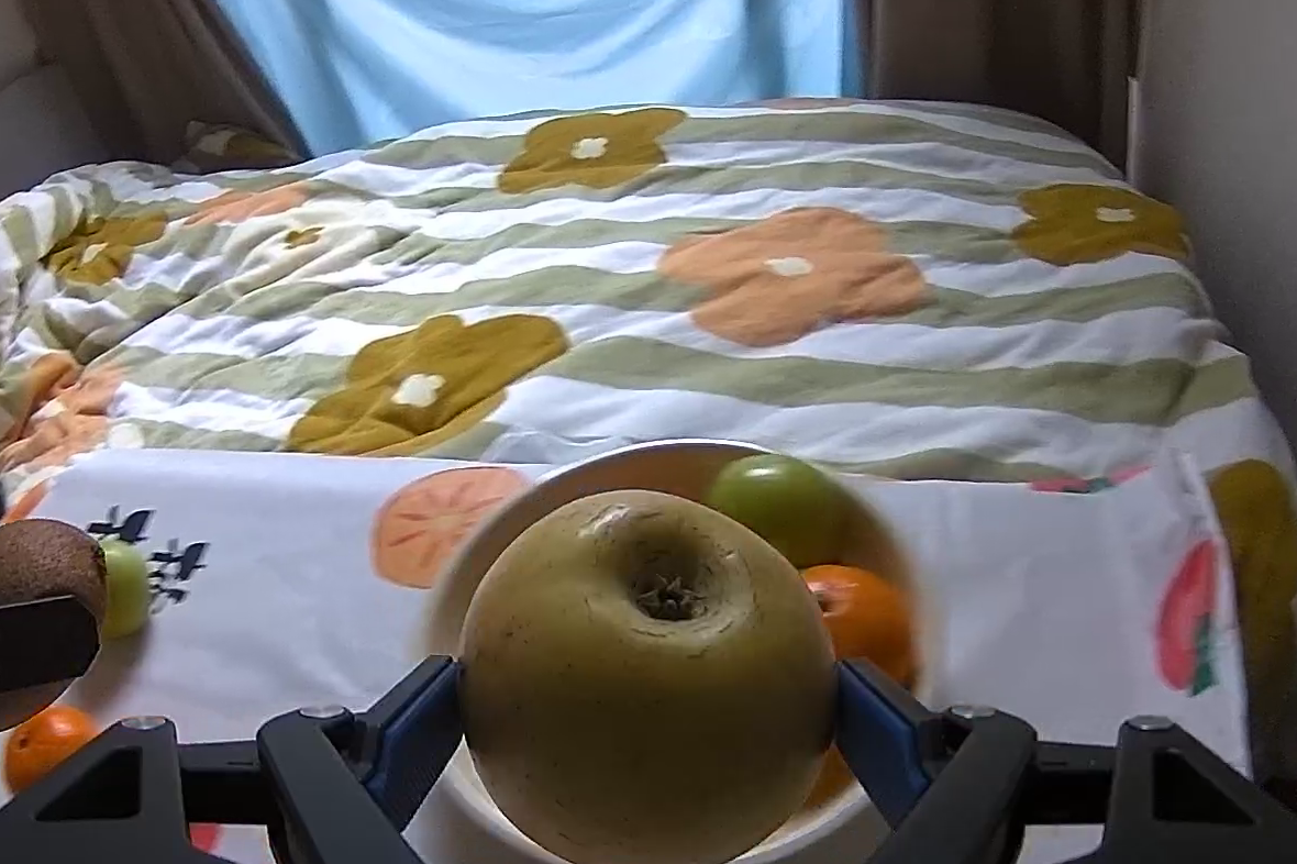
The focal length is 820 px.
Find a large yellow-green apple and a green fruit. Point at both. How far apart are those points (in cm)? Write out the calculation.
Large yellow-green apple: pixel (647, 697), depth ~ 10.5 cm
Green fruit: pixel (779, 494), depth ~ 30.8 cm
Gap across the image ~ 5.6 cm
Depth gap = 30.8 - 10.5 = 20.3 cm
Straight-line distance = sqrt(gap across the image**2 + depth gap**2) = sqrt(5.6**2 + 20.3**2) = 21.1 cm
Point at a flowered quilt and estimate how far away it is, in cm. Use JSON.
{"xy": [631, 296], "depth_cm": 83.8}
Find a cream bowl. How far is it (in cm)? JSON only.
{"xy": [889, 527], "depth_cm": 30.9}
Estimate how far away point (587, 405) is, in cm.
71.7
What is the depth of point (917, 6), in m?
1.13
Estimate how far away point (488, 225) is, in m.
1.04
